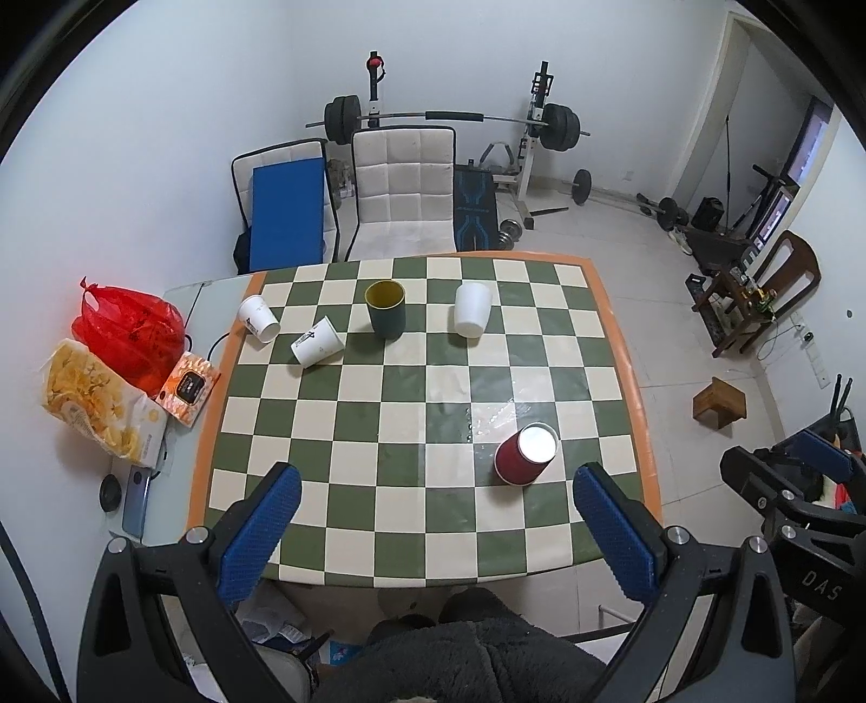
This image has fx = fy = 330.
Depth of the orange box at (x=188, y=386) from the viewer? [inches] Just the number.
21.3
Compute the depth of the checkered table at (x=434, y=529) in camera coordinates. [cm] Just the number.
49.4
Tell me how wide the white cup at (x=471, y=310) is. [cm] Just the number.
7.4
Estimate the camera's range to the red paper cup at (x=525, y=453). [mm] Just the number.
452
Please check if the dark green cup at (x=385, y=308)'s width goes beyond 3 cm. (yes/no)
yes
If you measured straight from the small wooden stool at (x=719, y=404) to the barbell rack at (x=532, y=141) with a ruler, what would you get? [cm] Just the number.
193.5
